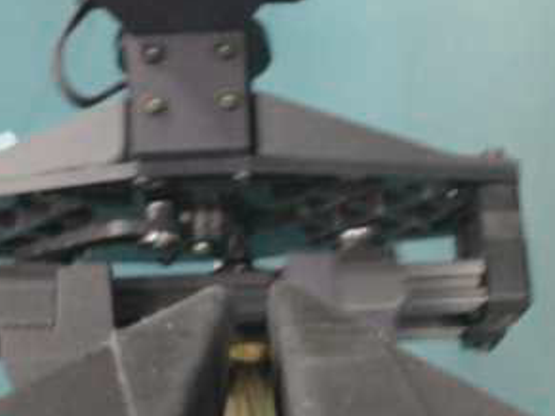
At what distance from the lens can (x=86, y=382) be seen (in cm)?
11.2

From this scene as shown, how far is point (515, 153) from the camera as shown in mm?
457

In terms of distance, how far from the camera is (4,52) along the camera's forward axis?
479 millimetres

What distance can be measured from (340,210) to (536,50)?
0.606 feet

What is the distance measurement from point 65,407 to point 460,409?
0.03 metres

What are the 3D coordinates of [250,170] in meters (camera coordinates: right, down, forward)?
(-0.007, -0.010, 0.323)

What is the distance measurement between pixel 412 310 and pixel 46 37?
0.22m

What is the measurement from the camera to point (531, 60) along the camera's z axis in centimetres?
49.5

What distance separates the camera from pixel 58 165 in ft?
1.08

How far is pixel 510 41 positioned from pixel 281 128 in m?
0.20

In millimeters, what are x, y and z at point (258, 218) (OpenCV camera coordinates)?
(-5, 3, 349)

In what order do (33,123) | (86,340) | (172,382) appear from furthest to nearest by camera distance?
1. (33,123)
2. (86,340)
3. (172,382)

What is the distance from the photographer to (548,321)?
0.40 metres

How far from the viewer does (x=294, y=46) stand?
1.639ft

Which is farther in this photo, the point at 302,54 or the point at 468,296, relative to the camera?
the point at 302,54

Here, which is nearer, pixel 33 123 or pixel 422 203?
pixel 422 203

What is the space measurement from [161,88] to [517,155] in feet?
0.58

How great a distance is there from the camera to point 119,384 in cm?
11.1

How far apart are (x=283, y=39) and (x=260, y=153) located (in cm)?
18.6

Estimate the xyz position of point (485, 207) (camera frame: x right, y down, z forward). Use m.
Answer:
(0.057, 0.000, 0.339)

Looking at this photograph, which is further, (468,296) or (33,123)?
(33,123)

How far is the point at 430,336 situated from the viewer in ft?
1.14

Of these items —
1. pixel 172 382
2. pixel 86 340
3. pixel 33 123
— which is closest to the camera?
pixel 172 382
